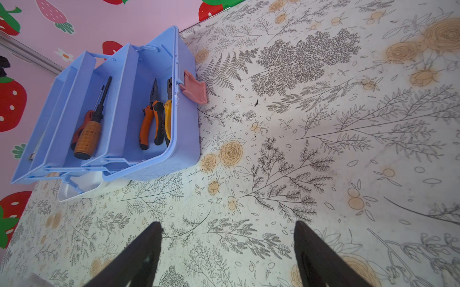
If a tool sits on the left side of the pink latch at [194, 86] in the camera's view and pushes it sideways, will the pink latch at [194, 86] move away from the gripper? no
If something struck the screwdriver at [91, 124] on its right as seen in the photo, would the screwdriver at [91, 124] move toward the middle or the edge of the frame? the edge
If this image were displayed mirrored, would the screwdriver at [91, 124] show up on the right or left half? right
